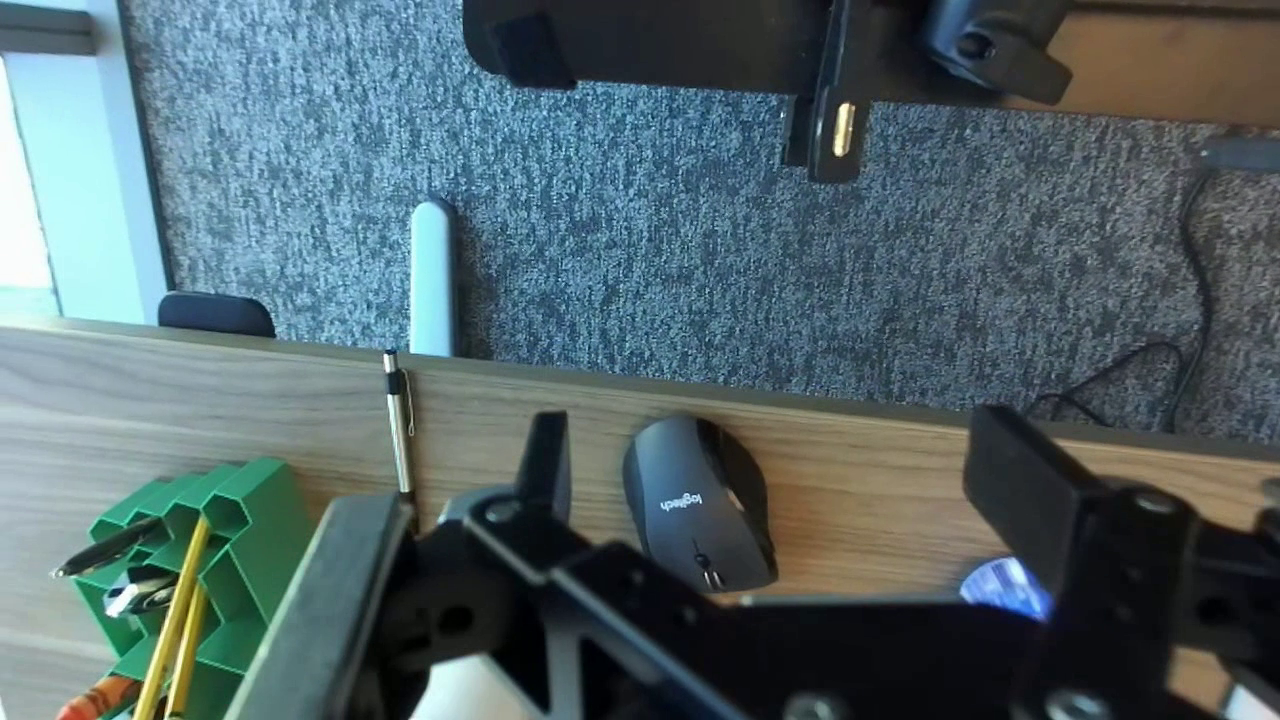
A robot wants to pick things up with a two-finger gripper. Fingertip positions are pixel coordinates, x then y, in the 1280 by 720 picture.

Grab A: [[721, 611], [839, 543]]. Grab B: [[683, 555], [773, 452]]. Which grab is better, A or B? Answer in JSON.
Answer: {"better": "B", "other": "slips"}

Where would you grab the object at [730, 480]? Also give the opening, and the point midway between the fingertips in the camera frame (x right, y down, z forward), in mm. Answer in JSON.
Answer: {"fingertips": [[692, 578], [812, 510]], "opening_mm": 75, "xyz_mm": [58, 96, 376]}

